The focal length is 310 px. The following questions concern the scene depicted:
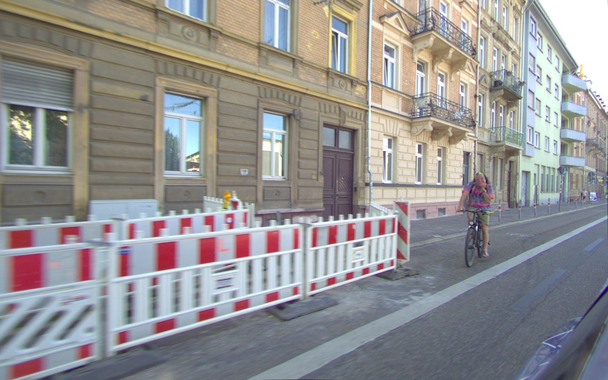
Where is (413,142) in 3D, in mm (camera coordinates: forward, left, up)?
(13431, -4833, 1823)

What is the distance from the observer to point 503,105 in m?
21.5

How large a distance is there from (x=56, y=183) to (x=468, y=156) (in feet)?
61.8

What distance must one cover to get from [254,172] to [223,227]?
3552 mm

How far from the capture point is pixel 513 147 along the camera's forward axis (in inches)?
838

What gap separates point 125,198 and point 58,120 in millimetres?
2100

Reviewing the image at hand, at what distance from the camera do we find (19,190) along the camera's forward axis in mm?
5342

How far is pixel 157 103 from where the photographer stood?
6.79 metres

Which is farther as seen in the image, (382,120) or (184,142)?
(382,120)

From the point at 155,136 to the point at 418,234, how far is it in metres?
7.59

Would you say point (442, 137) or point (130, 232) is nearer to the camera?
point (130, 232)

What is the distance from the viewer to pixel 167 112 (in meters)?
7.12

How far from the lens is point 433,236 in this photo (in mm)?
9225

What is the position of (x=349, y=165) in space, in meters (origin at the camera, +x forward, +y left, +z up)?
(11.27, -1.76, 0.72)

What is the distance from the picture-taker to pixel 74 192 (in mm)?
5871

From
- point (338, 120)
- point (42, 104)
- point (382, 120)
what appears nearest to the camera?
point (42, 104)

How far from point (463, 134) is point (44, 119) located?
15986 millimetres

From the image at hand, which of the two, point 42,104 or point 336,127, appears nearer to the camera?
point 42,104

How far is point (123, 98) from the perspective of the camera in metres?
6.34

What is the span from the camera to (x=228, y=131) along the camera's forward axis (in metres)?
7.85

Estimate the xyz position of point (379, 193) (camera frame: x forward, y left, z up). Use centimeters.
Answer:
(1197, -302, -26)

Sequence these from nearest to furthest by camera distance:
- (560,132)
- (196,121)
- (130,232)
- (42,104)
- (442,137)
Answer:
(130,232)
(42,104)
(196,121)
(442,137)
(560,132)

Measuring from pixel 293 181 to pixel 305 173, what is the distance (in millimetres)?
479
